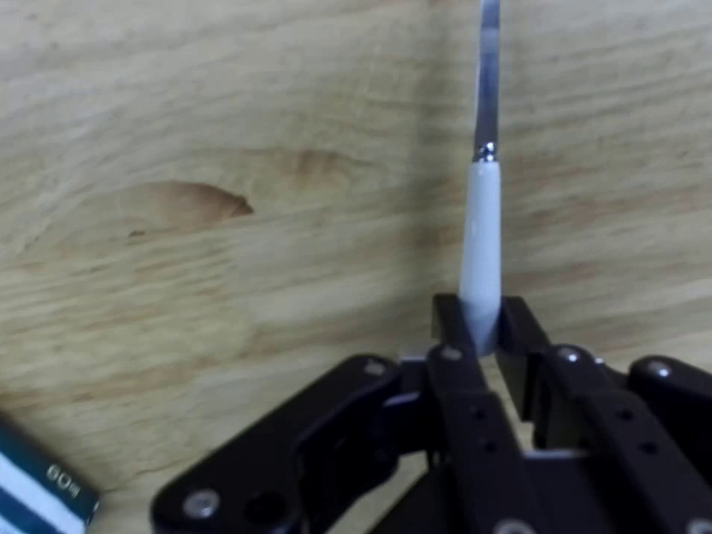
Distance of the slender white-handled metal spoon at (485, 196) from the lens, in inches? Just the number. 6.1
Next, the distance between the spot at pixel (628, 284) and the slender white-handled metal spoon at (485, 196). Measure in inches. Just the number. 2.6
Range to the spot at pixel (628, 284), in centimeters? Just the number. 18.0
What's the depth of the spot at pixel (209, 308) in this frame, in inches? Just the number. 7.3
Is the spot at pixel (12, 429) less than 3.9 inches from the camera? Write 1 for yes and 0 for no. 0
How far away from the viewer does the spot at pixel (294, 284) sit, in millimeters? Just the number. 182
